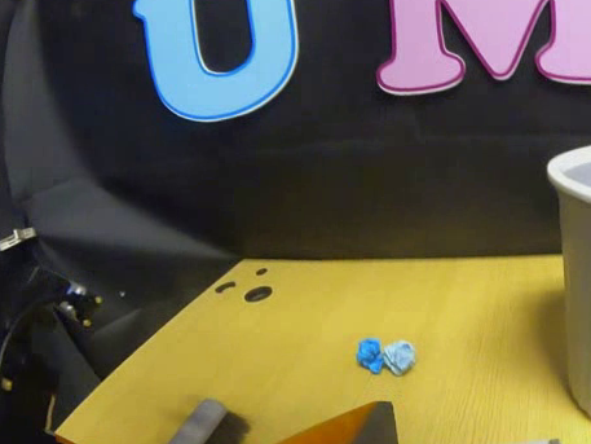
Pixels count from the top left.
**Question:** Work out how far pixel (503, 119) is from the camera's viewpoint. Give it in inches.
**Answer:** 18.7 inches.

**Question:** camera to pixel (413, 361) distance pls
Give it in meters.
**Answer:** 0.421 meters.

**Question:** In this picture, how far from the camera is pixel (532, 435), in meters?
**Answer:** 0.274 meters or so.

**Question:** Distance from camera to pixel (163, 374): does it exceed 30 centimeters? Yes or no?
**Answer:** Yes.

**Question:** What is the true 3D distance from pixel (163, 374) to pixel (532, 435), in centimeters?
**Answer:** I'd say 50.5 centimeters.

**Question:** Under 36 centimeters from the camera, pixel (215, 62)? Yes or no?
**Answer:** No.

